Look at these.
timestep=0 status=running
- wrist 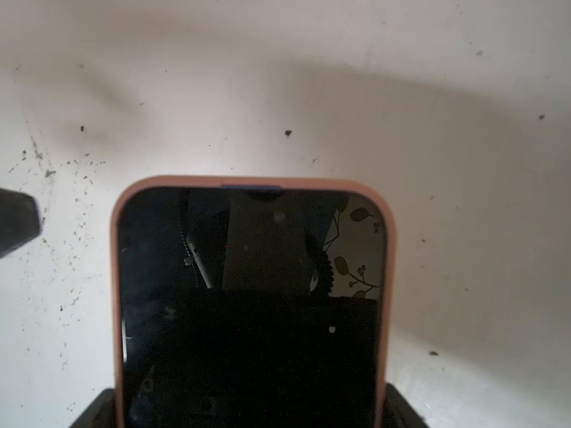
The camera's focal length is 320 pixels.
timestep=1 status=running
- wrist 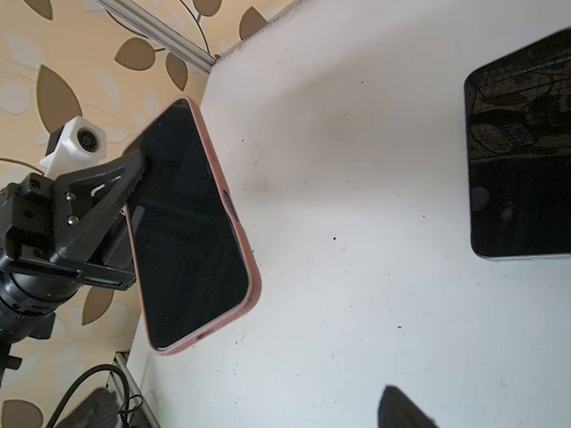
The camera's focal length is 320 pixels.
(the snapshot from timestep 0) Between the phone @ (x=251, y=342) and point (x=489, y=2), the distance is 140 mm.
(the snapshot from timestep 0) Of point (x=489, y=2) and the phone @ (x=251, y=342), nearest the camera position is the phone @ (x=251, y=342).
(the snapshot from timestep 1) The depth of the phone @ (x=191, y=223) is 177 mm.
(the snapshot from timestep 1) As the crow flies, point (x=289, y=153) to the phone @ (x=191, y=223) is 294 mm.
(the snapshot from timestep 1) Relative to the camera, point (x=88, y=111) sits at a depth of 676 mm.
